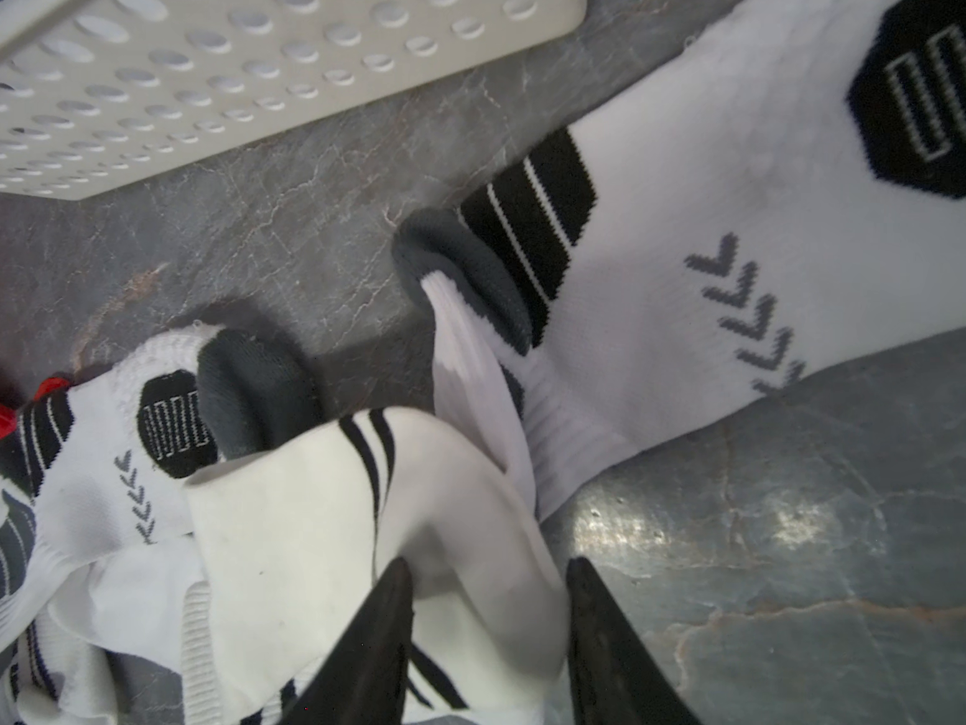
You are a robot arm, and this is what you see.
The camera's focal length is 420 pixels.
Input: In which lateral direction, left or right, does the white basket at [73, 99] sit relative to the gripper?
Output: left
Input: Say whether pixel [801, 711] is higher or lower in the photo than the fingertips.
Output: lower
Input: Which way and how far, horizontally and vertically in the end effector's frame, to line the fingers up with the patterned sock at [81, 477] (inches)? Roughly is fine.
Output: 8 in to the left, 3 in down
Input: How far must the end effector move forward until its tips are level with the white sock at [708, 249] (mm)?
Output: 53 mm
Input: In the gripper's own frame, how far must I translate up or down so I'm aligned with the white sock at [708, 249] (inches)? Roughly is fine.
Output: 2 in up
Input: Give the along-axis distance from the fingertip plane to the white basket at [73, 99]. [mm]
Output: 79 mm
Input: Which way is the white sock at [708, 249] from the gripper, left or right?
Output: right
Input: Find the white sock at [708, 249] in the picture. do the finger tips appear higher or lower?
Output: lower
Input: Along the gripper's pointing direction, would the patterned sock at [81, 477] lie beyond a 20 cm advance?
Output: no
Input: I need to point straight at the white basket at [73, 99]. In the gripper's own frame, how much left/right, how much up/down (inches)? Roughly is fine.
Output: 5 in to the left, 4 in up
